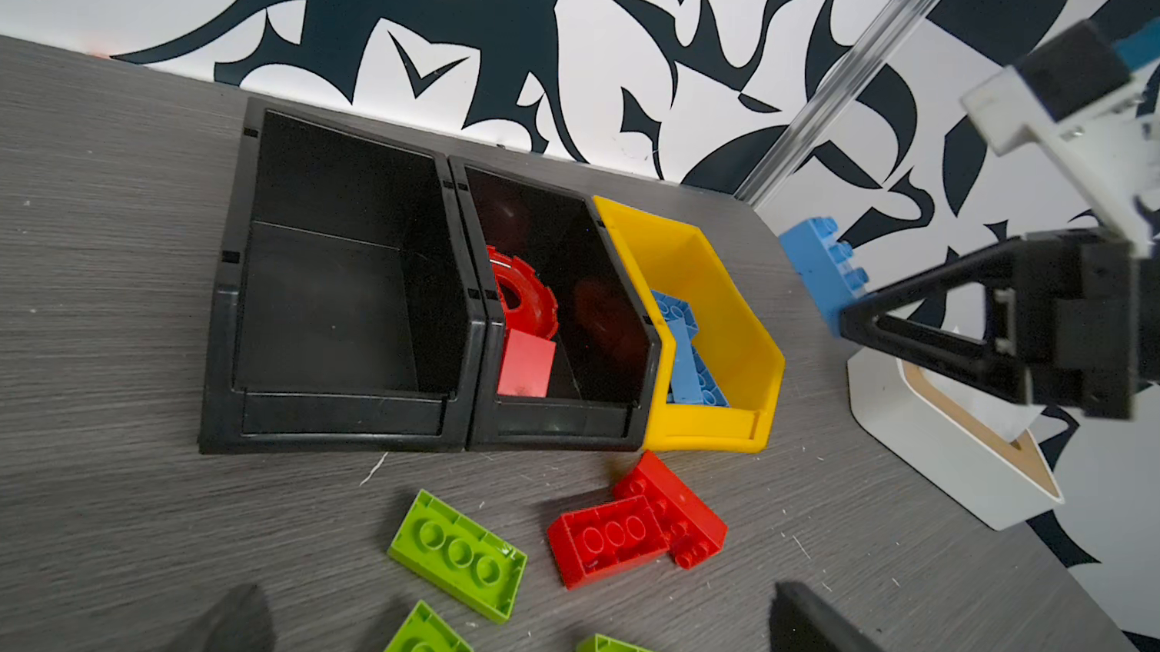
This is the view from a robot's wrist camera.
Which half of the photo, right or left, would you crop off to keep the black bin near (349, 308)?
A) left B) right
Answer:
B)
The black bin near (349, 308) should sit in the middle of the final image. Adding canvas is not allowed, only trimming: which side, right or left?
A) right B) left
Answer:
A)
